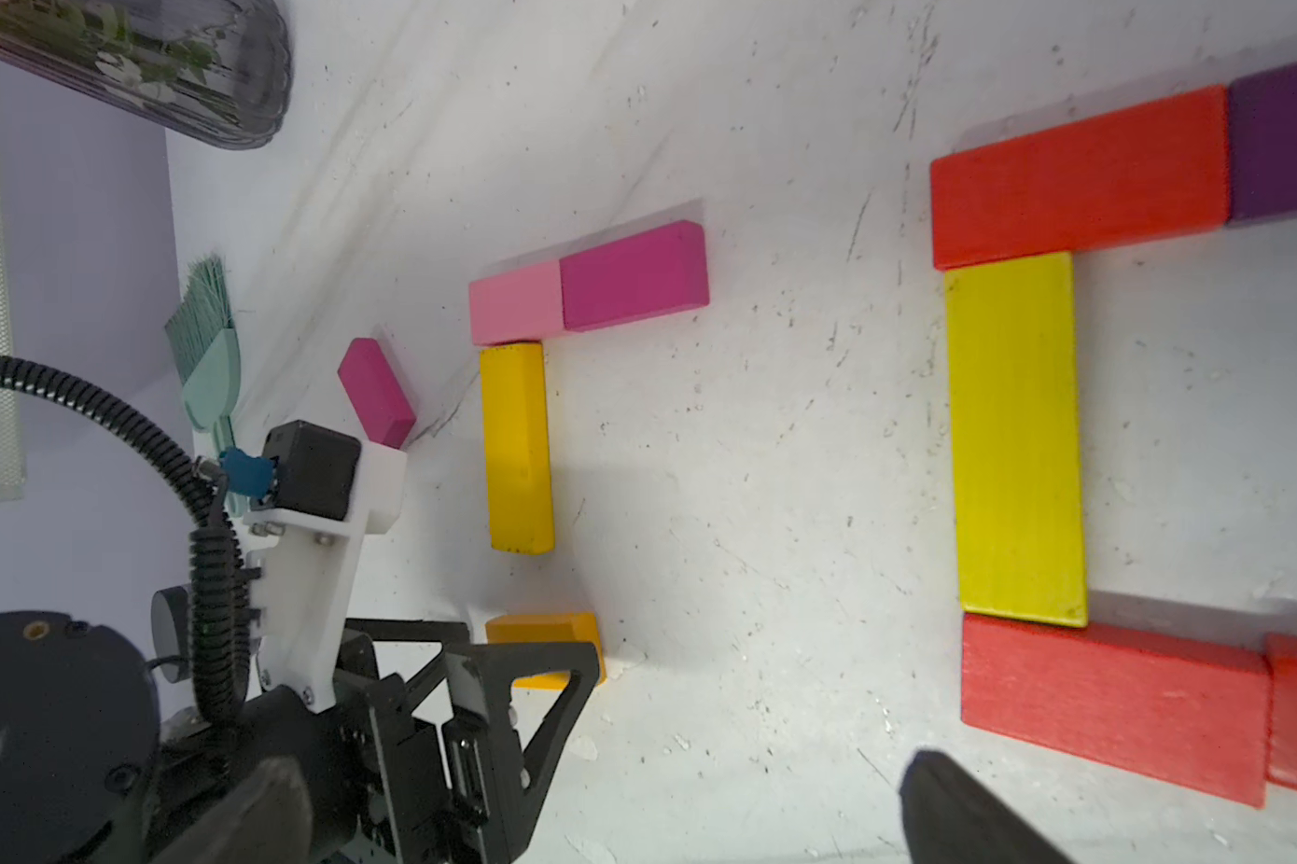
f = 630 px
Q: width of the red block near (1147, 703)? Use a full sentence.
A: The red block near (1147, 703) is approximately 3.2 cm in width.
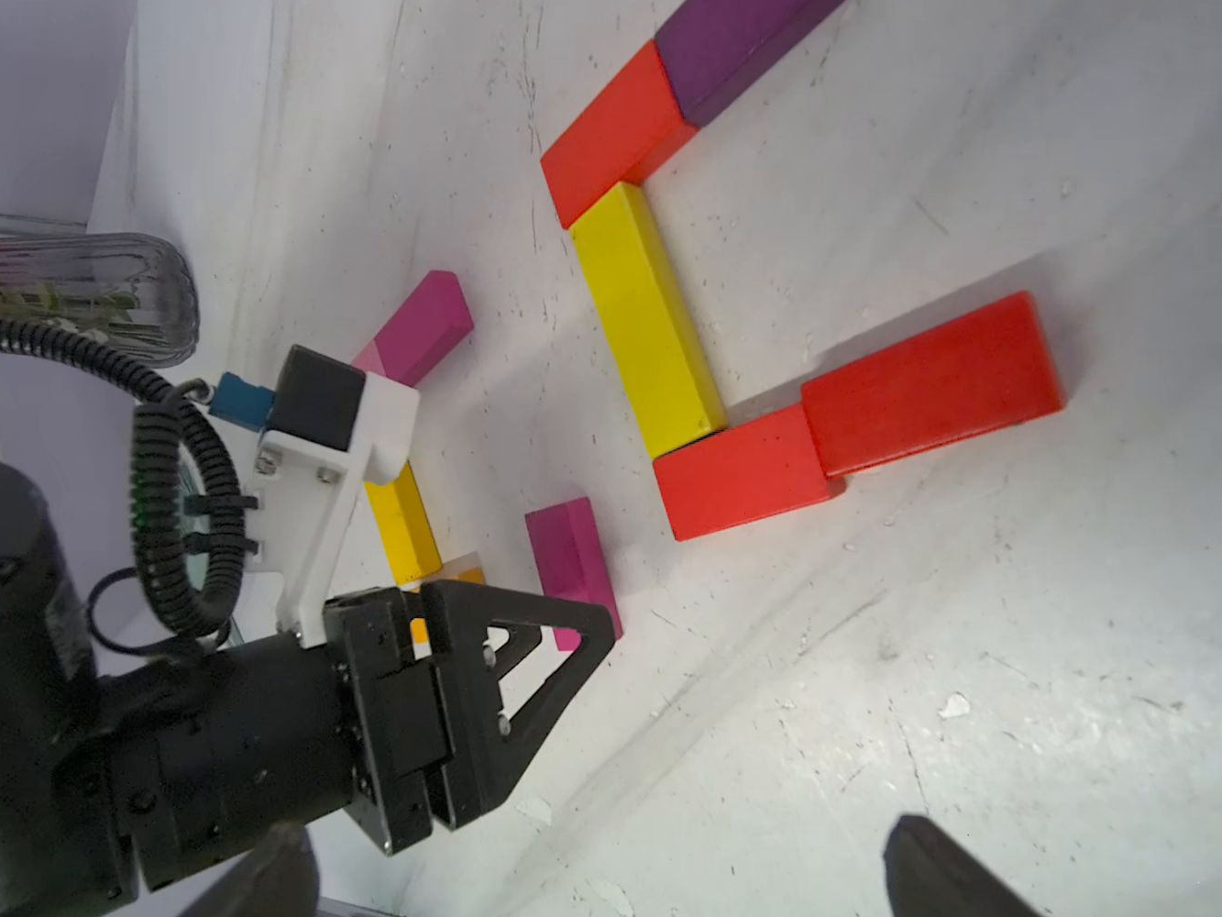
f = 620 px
Q: width of the orange block near (627, 134)? Use a full sentence.
A: The orange block near (627, 134) is approximately 3.3 cm in width.
